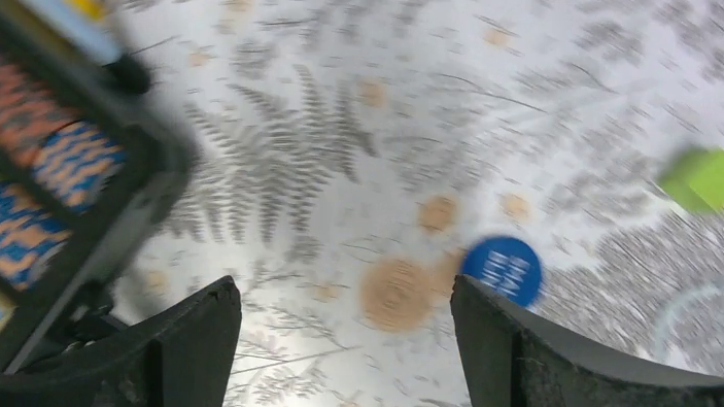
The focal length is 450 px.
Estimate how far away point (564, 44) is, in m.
0.251
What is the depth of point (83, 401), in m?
0.063
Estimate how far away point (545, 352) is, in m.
0.083
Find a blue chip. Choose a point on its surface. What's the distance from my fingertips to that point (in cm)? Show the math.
Where the fingertips would meet: at (345, 286), depth ~ 14.9 cm
Blue chip: at (501, 271), depth ~ 26.1 cm
Ahead = object depth - fingertip depth = 26.1 - 14.9 = 11.2 cm
Right of the fingertips ~ 9.0 cm
Down from the fingertips ~ 0.5 cm
Distance = sqrt(ahead**2 + right**2 + down**2) = sqrt(11.2**2 + 9.0**2 + 0.5**2) = 14.4 cm
